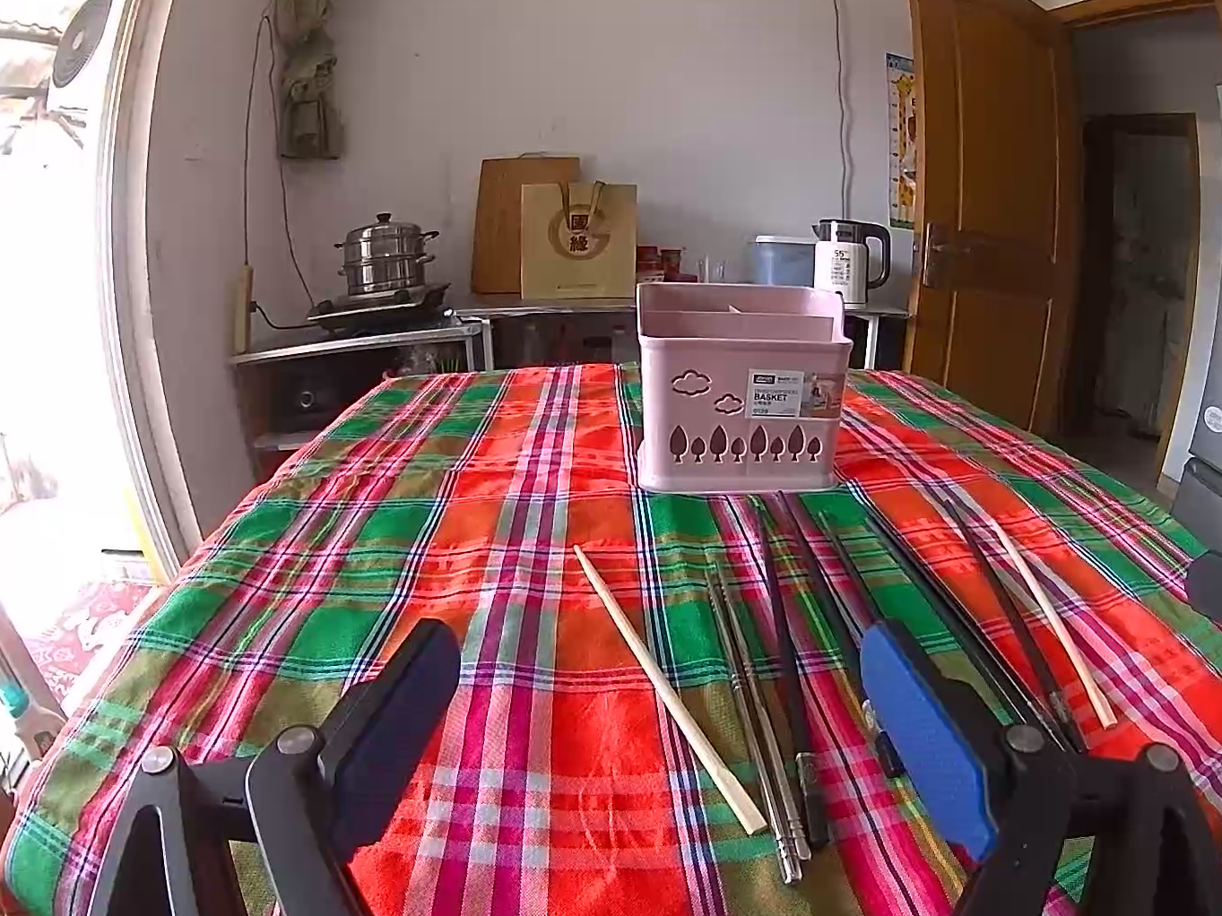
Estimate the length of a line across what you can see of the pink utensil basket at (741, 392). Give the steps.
Physical span ~ 14.1 cm
Edges: (642, 388), (844, 388)
Span in pixels = 844 - 642 = 202 px
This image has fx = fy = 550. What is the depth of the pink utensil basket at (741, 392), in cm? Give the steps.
Depth = focal length * physical span / span in pixels = 550 * 14.1 / 202 = 38.4 cm
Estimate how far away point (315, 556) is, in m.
0.296
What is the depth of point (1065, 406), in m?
2.625
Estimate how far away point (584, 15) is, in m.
1.319
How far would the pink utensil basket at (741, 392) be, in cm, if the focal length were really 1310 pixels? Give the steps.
Depth = focal length * physical span / span in pixels = 1310 * 14.1 / 202 = 91.4 cm
